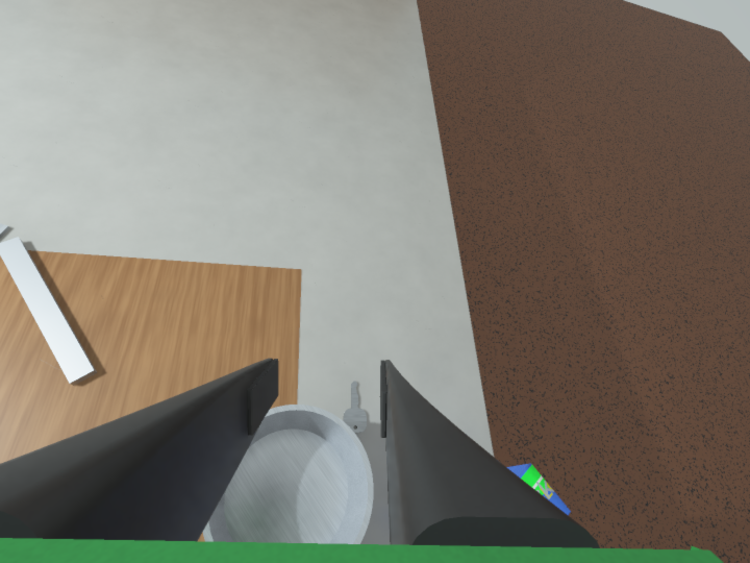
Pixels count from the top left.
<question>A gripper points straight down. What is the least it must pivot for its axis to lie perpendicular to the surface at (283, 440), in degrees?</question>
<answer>0 degrees</answer>
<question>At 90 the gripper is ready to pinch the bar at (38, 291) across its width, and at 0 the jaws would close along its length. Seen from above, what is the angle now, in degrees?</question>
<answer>48 degrees</answer>
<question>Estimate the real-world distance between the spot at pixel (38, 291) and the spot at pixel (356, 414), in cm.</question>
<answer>35.0 centimetres</answer>
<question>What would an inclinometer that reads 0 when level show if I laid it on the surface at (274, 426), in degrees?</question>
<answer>81 degrees</answer>
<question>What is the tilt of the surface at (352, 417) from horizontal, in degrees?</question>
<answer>0 degrees</answer>
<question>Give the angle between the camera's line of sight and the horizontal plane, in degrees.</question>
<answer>56 degrees</answer>
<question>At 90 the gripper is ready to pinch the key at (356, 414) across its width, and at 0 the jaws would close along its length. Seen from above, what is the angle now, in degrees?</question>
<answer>87 degrees</answer>
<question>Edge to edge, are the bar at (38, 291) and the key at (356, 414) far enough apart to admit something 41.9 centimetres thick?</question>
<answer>No</answer>
